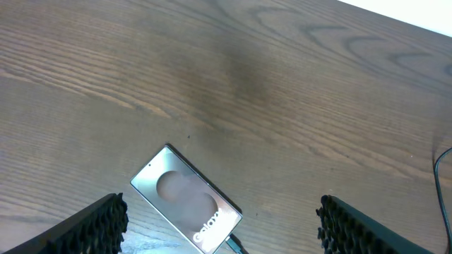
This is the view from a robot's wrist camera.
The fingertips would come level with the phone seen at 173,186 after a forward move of 20 cm.
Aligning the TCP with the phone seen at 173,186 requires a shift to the left.
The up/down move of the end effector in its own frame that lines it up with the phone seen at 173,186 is 16 cm down.
